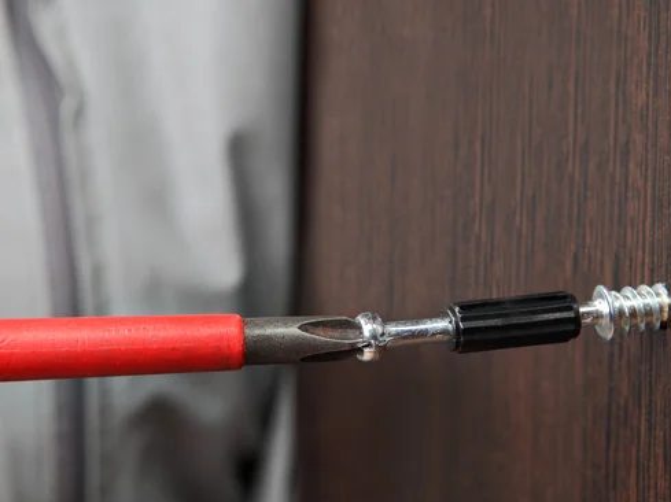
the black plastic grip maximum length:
0.02 m
